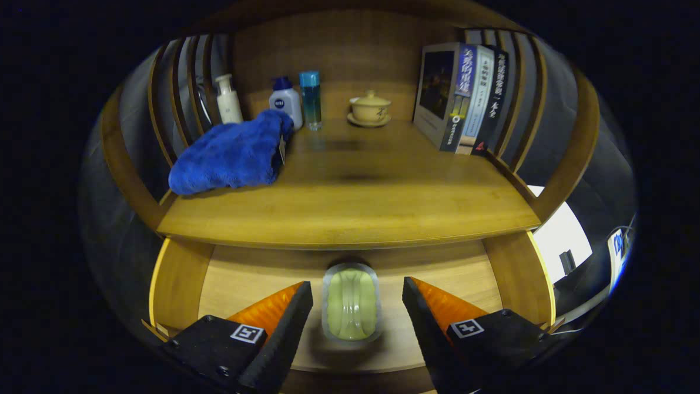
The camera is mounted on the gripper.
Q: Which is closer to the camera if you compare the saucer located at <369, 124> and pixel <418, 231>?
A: Pixel <418, 231>.
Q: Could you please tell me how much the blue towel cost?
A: Can't tell from the photo
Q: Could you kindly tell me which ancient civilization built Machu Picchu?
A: Machu Picchu was built by the Inca civilization.
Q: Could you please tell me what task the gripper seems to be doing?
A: Reaching for a green-and-clear object
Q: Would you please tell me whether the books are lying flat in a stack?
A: No, the books are standing upright.
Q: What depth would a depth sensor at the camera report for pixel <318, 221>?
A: About 18.0 centimetres.
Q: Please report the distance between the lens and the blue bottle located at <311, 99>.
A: About 31.3 centimetres.
